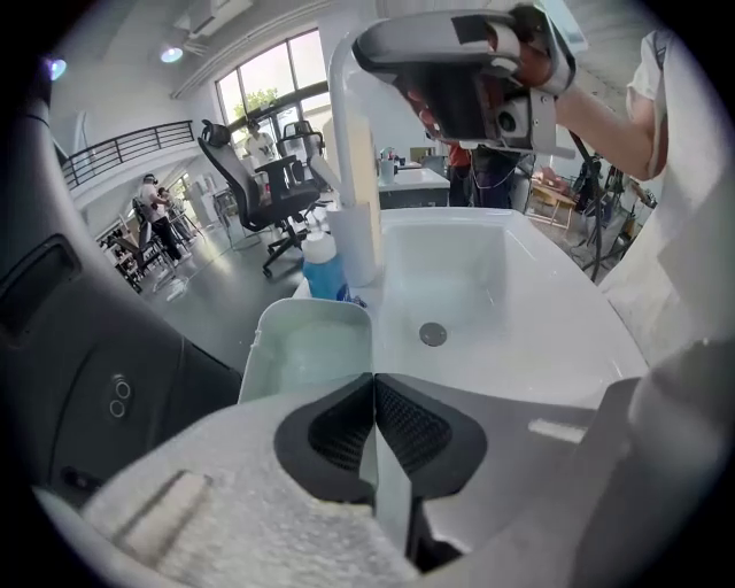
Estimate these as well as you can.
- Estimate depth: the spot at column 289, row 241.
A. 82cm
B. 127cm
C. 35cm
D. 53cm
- B
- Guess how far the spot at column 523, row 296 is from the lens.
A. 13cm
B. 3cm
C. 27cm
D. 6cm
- C
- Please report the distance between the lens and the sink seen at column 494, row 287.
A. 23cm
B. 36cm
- B
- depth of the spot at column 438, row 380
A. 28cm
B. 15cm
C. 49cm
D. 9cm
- A
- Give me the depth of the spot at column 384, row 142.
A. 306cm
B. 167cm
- A
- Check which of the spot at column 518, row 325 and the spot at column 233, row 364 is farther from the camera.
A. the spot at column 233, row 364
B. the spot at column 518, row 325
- A
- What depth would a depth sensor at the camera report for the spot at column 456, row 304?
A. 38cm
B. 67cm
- A
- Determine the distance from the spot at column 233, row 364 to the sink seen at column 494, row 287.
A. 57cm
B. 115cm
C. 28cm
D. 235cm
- B
